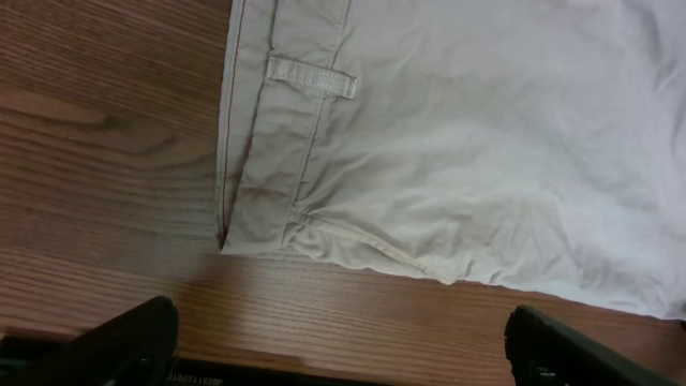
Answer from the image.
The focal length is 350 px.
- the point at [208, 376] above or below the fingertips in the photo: below
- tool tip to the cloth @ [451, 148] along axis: 6.6 inches
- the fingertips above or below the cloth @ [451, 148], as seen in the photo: below
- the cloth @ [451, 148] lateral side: right
